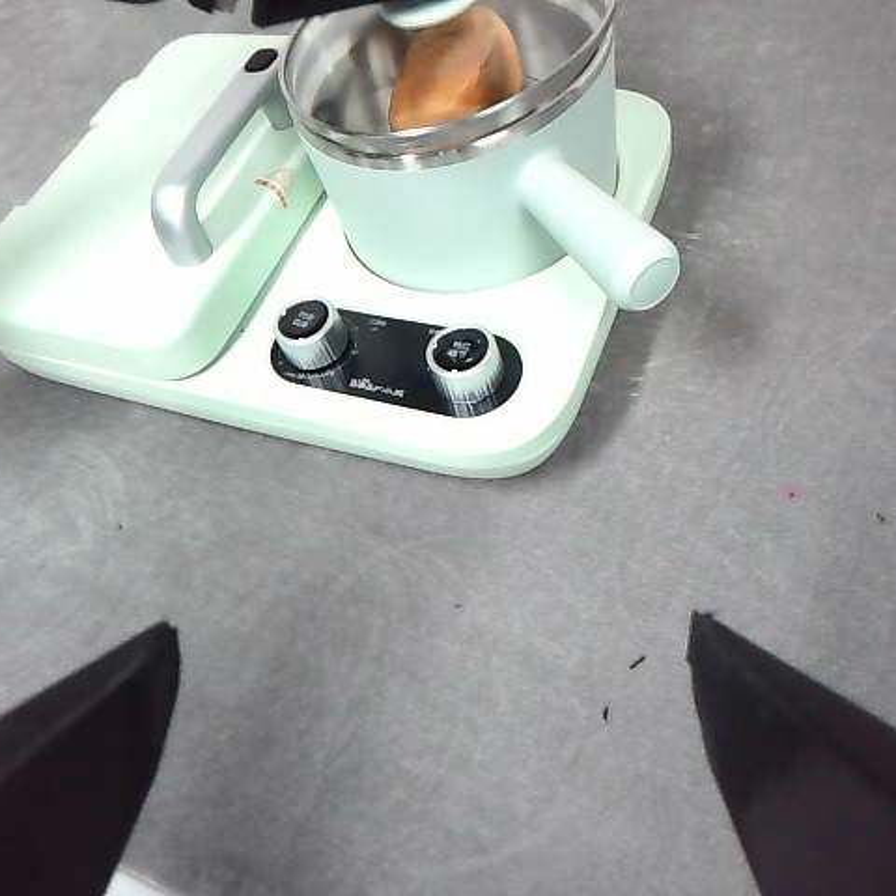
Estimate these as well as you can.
Please check if the fingers are aligned to the steamer at (465, 178) within 3 cm.
no
How far off are the gripper fingertips from the potato at (456, 66)? Answer in cm.
I estimate 33.2 cm.
How far must the end effector move forward until its tips are level with the steamer at (465, 178)? Answer in cm.
About 27.8 cm along the axis.
